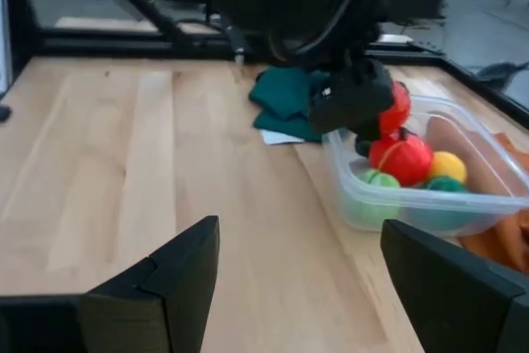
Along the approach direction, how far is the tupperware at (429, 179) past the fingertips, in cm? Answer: 20
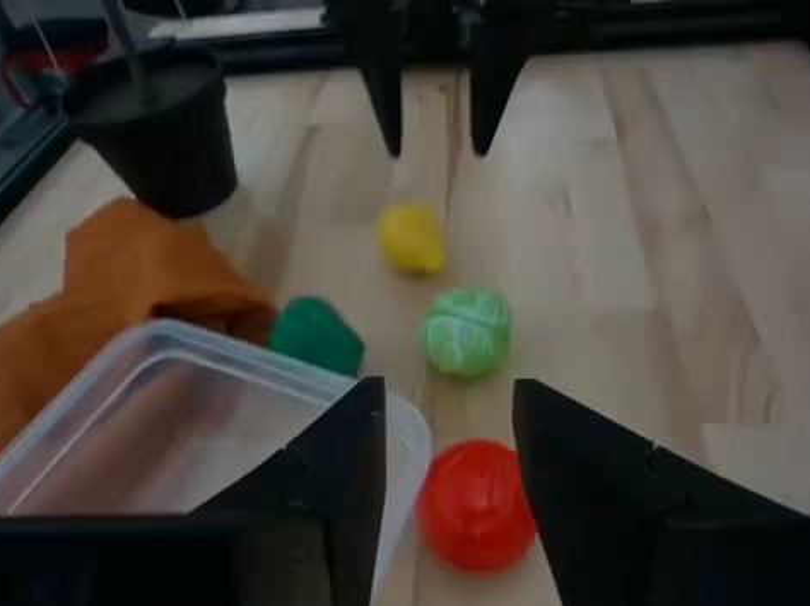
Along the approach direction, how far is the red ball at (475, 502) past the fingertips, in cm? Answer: 9
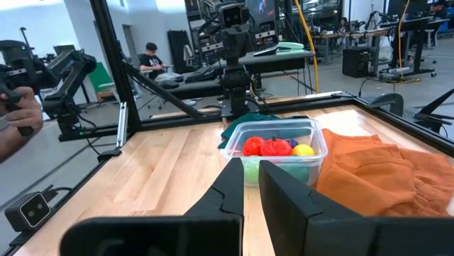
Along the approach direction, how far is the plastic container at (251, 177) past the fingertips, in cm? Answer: 25
